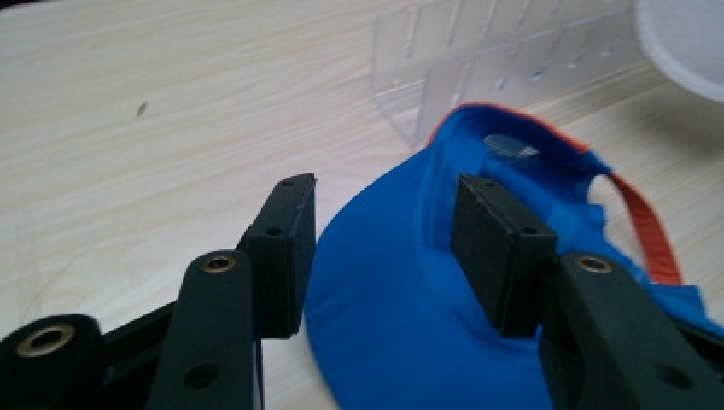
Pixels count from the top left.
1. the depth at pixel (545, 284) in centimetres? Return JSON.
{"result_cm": 7.6}
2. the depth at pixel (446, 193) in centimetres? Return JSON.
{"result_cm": 20.4}
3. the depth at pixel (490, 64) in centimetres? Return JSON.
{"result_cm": 24.1}
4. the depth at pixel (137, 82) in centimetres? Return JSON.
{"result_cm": 30.7}
